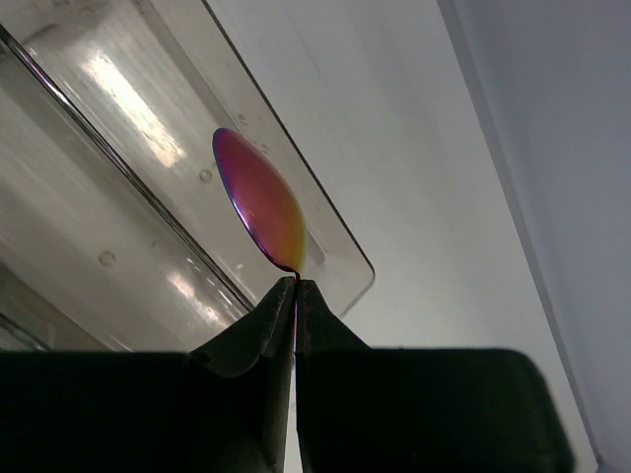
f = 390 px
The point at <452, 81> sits 13.7 inches from the camera.
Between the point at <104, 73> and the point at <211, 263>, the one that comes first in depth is the point at <104, 73>.
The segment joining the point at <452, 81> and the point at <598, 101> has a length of 4.6 inches.
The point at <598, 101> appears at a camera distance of 12.2 inches.
